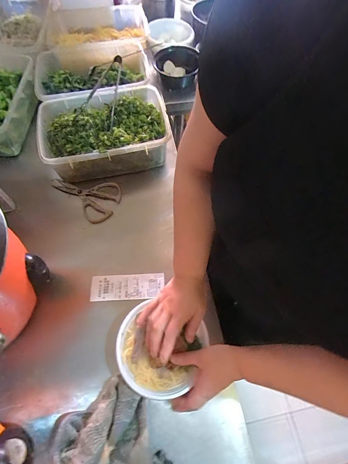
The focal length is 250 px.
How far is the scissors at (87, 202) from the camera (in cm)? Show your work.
Edges: (51, 185), (121, 189)
True size across the view ≈ 18.1 cm
Size in the image = √((121 − 51)² + (189 − 185)²) = 70 px
Distance from the camera = focal length × true size ÷ size in the image = 250 × 18.1 ÷ 70 = 64.6 cm
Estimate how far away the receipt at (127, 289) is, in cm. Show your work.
Edges: (90, 289), (164, 285)
True size across the view ≈ 16.1 cm
Size in the image = √((164 − 90)² + (289 − 285)²) = 74 px
Distance from the camera = focal length × true size ÷ size in the image = 250 × 16.1 ÷ 74 = 54.4 cm
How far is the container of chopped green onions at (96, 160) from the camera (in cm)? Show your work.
Edges: (36, 145), (169, 124)
True size across the view ≈ 35.7 cm
Size in the image = √((169 − 36)² + (145 − 124)²) = 135 px
Distance from the camera = focal length × true size ÷ size in the image = 250 × 35.7 ÷ 135 = 66.1 cm
